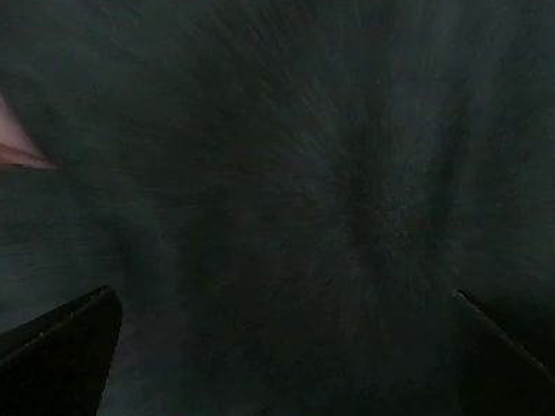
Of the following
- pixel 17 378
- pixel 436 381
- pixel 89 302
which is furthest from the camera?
pixel 436 381

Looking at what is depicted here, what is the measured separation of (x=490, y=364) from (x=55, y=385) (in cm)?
9.0

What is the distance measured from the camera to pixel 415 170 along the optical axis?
193 mm

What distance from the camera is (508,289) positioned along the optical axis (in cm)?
18.1

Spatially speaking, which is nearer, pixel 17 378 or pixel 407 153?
pixel 17 378

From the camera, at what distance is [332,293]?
0.647ft

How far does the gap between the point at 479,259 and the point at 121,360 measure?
0.423ft

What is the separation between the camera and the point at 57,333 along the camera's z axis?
0.374 ft

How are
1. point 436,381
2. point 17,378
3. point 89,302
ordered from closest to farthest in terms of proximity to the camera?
1. point 17,378
2. point 89,302
3. point 436,381

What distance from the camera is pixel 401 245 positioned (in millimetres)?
192

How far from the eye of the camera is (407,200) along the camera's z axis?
0.193m

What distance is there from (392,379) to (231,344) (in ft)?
0.192

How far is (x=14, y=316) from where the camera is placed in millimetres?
196

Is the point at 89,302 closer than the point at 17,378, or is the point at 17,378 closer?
the point at 17,378

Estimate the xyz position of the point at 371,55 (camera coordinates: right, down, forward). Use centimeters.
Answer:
(3.3, -5.3, 19.4)

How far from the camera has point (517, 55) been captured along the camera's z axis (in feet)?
0.628

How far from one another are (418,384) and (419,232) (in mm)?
53

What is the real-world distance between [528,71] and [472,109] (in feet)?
0.078

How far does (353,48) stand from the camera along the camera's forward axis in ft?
0.639

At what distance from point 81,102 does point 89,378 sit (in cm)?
10.8

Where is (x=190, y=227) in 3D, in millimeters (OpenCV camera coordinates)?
(-31, 7, 199)

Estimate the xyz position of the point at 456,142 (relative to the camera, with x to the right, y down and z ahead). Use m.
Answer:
(0.063, -0.023, 0.192)

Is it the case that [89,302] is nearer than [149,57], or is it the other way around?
[89,302]
